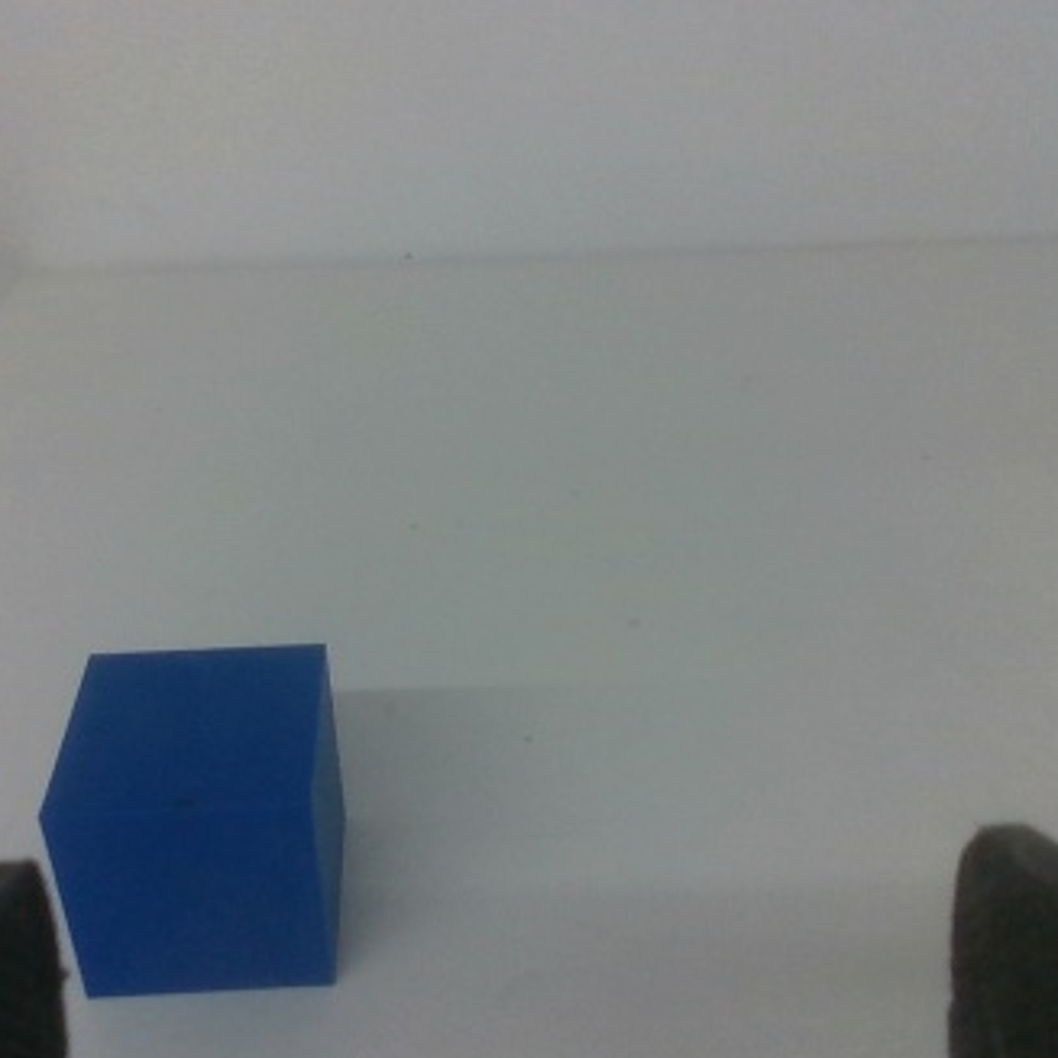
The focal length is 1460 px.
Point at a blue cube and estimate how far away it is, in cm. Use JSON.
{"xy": [195, 787], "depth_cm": 27.1}
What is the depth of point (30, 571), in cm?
43.1
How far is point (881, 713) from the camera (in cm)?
36.2
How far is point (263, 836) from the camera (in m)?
0.272
